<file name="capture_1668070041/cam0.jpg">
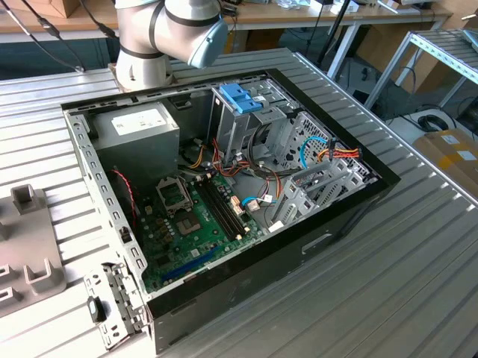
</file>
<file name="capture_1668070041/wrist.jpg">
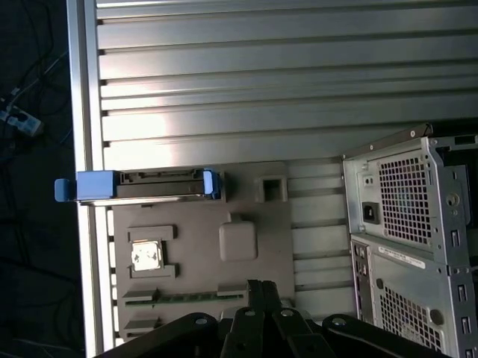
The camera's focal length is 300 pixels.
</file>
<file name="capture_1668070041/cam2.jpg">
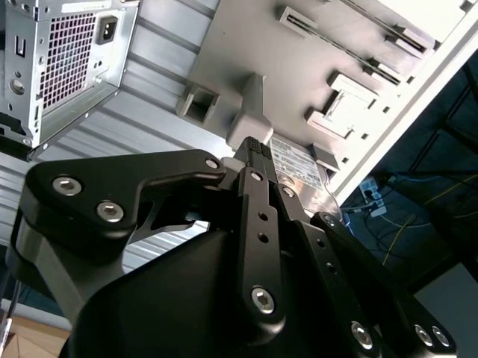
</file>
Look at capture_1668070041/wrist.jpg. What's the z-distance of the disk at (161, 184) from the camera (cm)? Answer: ~21.8 centimetres
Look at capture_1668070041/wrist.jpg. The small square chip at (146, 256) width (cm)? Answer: ~3.5 centimetres
